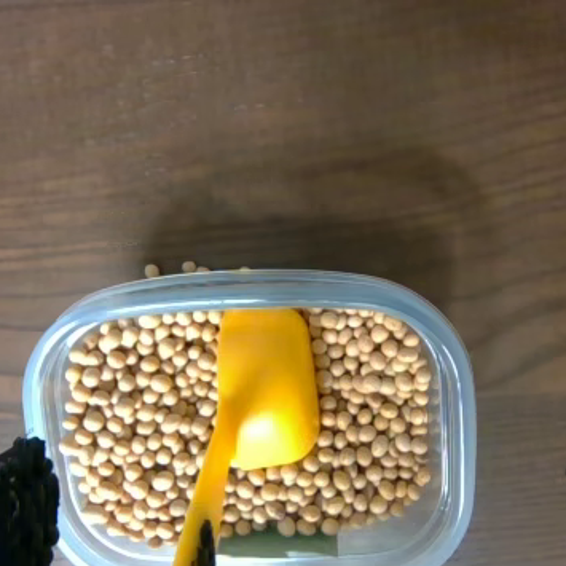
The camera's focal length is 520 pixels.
How far off is the yellow scoop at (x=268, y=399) from the hand's fingertips (millimetres)? Answer: 88 millimeters.
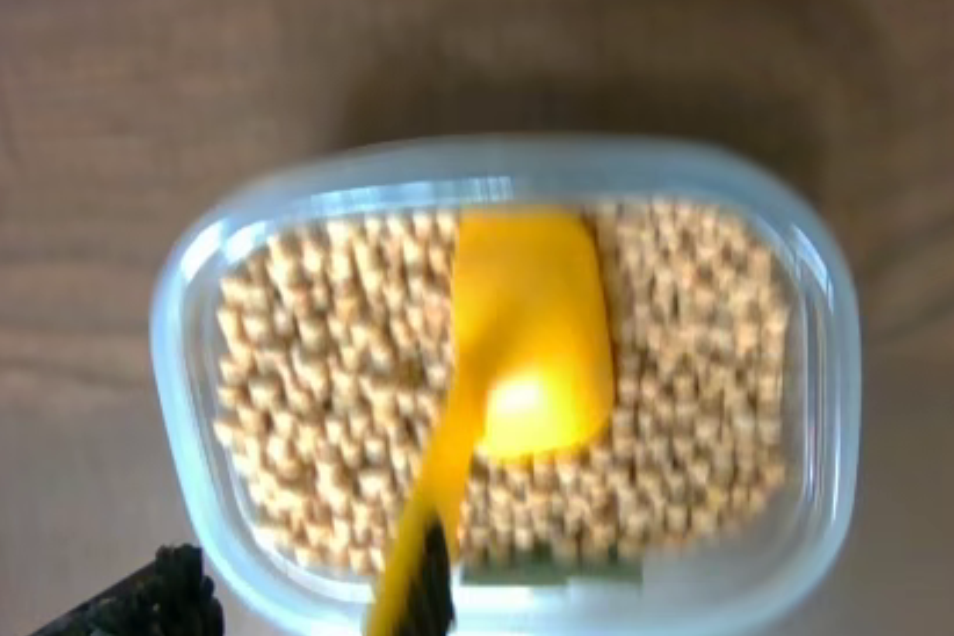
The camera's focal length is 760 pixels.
How far off is the yellow scoop from the hand's fingertips (millimetres)? Answer: 78 millimeters.
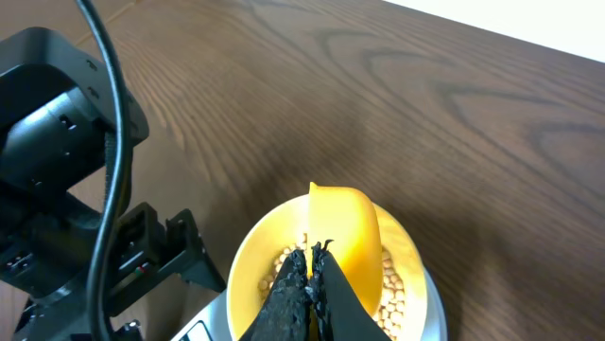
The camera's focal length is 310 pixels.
How far off is the bowl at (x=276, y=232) from the hand's fingertips (millimetres)? Answer: 127 millimeters.
